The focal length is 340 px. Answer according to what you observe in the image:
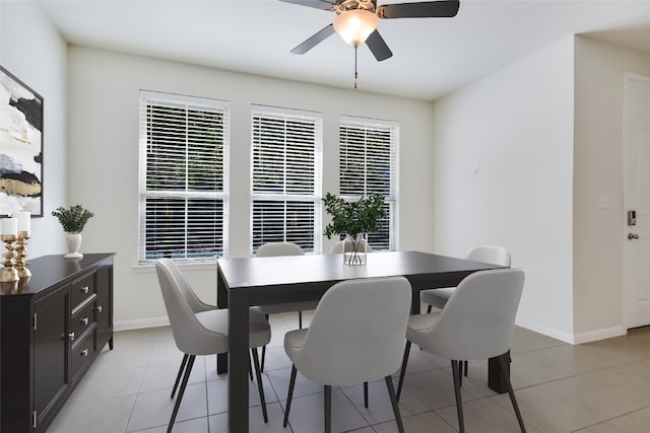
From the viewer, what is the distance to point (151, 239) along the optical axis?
3.61m

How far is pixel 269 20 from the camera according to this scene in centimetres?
283

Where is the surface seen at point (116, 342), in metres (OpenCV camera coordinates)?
(-1.92, 1.16, 3.12)

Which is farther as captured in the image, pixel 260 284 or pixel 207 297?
pixel 207 297

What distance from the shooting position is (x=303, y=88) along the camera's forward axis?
4152 mm

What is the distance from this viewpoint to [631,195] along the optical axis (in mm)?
3359

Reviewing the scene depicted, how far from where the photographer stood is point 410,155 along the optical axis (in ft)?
15.7

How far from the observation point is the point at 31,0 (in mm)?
2508

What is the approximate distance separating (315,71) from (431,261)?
8.40ft

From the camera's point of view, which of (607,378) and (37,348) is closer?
(37,348)

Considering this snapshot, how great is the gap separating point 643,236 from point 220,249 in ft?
14.6

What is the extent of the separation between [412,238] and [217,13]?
3546mm

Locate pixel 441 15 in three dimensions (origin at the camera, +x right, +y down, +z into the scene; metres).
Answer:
(0.68, -1.17, 1.97)

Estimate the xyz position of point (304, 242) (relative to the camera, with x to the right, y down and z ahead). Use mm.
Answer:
(-262, 333, 4273)

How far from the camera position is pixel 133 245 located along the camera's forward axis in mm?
3494

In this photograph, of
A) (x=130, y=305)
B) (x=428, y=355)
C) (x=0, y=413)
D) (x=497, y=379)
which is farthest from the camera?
(x=130, y=305)

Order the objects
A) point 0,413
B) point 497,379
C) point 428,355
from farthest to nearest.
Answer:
point 428,355, point 497,379, point 0,413

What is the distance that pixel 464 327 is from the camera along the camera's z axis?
5.52 ft

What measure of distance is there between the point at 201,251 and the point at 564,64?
4093 millimetres

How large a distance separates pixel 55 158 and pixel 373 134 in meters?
3.52

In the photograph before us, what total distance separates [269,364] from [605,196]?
3452mm

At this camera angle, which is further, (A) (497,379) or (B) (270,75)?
(B) (270,75)

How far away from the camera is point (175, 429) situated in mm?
1848
